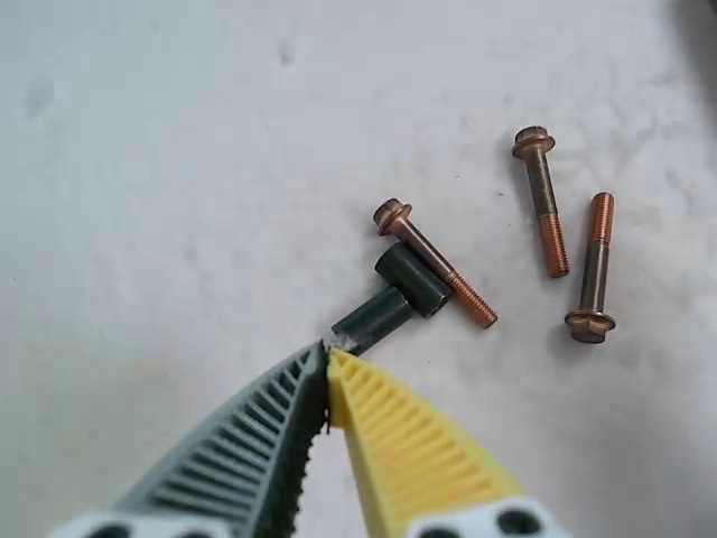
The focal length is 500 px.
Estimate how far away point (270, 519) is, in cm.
8.3
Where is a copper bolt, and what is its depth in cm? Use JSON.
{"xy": [392, 221], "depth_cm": 25.0}
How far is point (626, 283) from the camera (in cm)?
23.6
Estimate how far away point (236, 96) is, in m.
0.293
